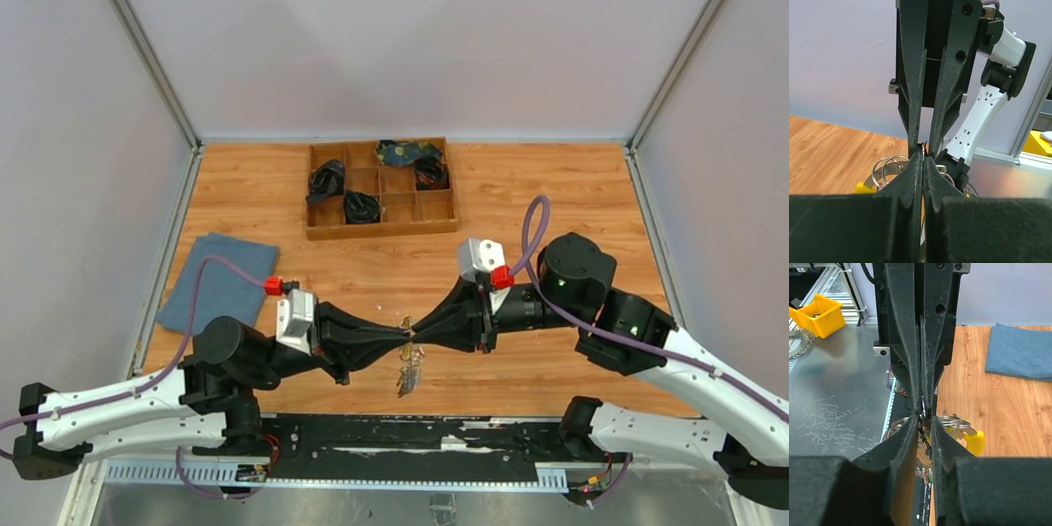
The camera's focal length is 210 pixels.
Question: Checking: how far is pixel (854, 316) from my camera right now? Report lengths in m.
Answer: about 0.817 metres

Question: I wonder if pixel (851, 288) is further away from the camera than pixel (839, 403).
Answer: yep

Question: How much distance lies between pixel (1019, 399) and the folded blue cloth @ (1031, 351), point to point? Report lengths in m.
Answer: about 0.171 metres

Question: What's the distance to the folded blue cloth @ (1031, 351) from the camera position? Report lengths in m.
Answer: about 0.615 metres

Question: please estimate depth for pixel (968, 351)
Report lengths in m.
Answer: about 0.662 metres

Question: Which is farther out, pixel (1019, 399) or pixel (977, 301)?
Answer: pixel (977, 301)

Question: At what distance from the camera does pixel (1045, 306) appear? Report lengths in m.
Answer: about 0.693 metres

